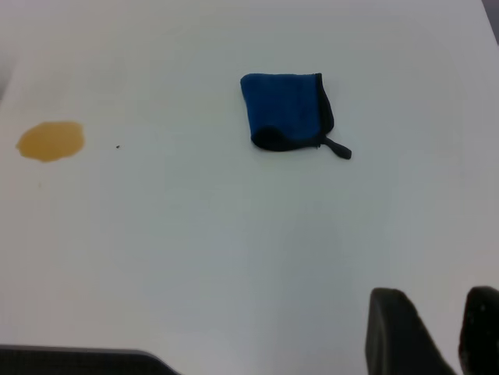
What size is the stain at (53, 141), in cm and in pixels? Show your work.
Actual size ≈ 8.1 cm
Endpoints: (17, 143), (83, 140)
Size in the image = √((83 - 17)² + (143 - 140)²) = 66 px
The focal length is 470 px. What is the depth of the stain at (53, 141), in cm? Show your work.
Depth = focal length · actual size / size in the image = 470 · 8.1 / 66 = 57.7 cm
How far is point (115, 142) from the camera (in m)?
0.597
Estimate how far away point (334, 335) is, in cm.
47.3
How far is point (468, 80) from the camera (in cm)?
65.5
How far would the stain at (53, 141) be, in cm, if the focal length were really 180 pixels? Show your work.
Depth = focal length · actual size / size in the image = 180 · 8.1 / 66 = 22.1 cm
